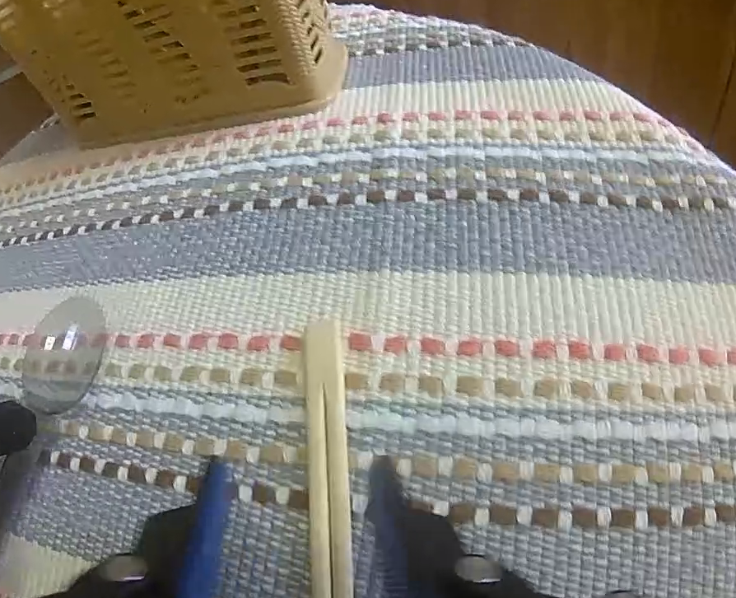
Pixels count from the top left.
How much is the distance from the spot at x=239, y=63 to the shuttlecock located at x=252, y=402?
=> This photo doesn't show any shuttlecock.
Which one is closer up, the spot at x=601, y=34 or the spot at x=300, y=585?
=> The spot at x=300, y=585
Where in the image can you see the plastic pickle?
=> I don't see any plastic pickle in this image.
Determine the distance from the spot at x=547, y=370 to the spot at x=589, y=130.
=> Roughly 5.0 in
